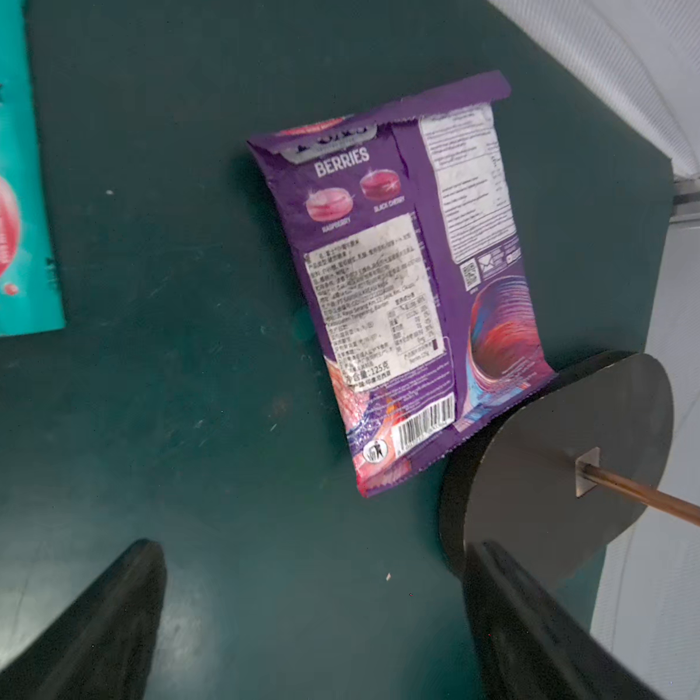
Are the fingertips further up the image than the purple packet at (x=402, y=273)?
no
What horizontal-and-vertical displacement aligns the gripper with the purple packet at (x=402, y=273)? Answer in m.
0.041 m to the right, 0.035 m up
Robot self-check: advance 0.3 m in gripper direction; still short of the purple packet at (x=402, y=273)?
no
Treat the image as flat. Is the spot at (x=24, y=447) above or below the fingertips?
above
